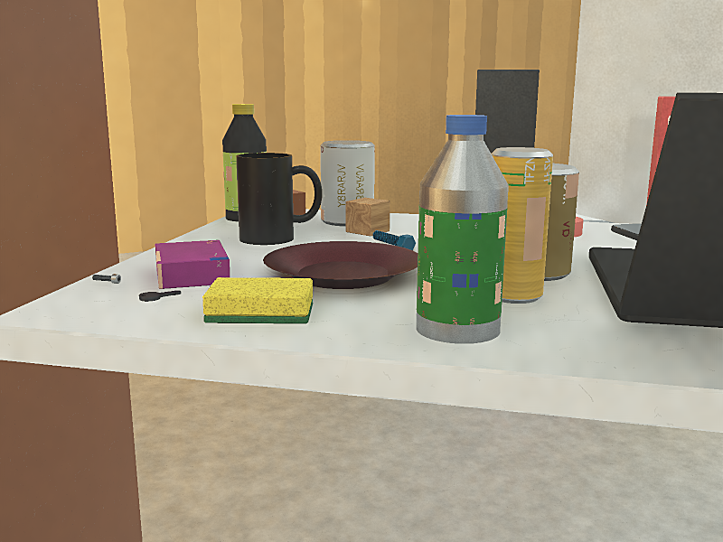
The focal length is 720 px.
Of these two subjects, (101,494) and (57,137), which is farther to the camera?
(101,494)

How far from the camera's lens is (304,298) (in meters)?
0.58

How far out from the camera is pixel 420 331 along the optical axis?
0.56 metres

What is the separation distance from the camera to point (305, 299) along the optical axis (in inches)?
22.93

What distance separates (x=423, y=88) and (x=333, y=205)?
399.7cm

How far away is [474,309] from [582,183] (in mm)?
5130

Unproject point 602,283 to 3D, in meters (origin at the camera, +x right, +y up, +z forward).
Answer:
(0.232, -0.012, 0.699)

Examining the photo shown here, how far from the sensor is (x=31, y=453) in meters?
1.02

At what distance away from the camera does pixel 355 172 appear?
0.96m

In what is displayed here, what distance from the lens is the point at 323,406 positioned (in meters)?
2.22

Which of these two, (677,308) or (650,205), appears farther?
(677,308)

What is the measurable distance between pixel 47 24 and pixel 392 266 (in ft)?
2.07

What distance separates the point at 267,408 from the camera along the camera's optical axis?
7.243ft

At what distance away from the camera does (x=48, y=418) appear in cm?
105.9

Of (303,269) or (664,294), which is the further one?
(303,269)

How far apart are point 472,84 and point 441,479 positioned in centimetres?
364.8

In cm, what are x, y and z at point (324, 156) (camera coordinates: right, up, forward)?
(-4.9, 15.3, 96.9)
